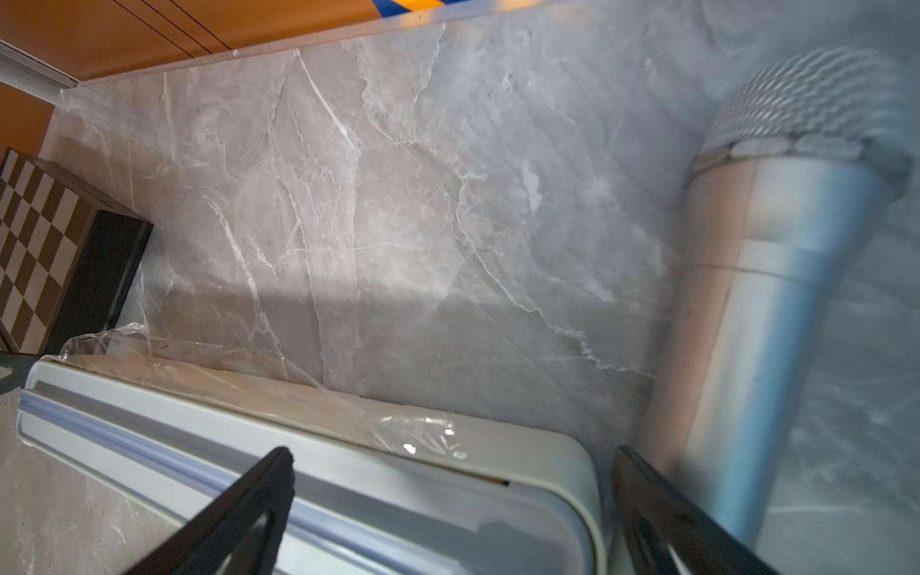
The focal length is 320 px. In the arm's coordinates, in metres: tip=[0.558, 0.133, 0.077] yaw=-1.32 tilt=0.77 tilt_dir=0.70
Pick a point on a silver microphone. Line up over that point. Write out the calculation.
Silver microphone: pixel (800, 168)
Going straight down, the gripper lands at: (504, 425)
Error right in the image ~ 0.096 m
Error up in the image ~ 0.076 m
Image right, in the arm's axes = (cos(yaw), sin(yaw)) = (cos(-1.32), sin(-1.32)) = (0.248, -0.969)
Image up, in the arm's axes = (-sin(yaw), cos(yaw)) = (0.969, 0.248)
Move = error right * image right + error up * image up = 0.096 * (0.248, -0.969) + 0.076 * (0.969, 0.248) = (0.097, -0.074) m
Goal = tip + move = (0.558, 0.133) + (0.097, -0.074) = (0.655, 0.059) m
Length of the move = sqrt(0.097**2 + (-0.074)**2) = 0.122 m
Lined up to begin with (within 0.02 m)? 0.122 >= 0.02, so no
